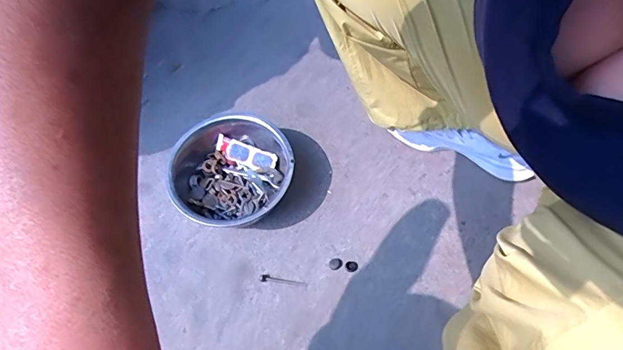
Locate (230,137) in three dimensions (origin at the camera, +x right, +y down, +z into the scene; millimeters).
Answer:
(-131, -60, 694)

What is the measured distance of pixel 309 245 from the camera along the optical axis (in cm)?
64.8

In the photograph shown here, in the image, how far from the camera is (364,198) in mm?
682

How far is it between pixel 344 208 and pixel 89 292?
1.856 ft

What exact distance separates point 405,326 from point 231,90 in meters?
0.50

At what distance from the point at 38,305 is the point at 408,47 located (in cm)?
41.5

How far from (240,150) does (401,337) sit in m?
0.36

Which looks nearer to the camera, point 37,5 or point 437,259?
point 37,5

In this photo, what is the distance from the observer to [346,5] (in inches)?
17.30

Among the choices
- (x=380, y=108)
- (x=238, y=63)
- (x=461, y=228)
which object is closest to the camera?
(x=380, y=108)

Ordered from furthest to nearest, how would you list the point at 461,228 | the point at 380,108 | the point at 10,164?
the point at 461,228 > the point at 380,108 > the point at 10,164

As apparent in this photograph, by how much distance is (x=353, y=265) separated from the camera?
24.72 inches

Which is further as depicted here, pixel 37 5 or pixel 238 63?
pixel 238 63

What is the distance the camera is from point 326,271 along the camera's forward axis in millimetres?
624

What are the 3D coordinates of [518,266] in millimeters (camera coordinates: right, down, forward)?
(107, 47, 221)

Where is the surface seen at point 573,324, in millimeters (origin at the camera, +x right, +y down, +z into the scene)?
(111, 63, 181)

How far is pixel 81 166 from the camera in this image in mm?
128

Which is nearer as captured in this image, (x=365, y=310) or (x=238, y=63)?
(x=365, y=310)

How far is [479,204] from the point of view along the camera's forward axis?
0.67 meters

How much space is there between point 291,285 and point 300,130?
0.27 m

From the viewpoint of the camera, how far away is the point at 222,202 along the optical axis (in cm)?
66.4

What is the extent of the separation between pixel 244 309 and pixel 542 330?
470 mm

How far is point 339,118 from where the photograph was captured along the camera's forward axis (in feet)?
2.51
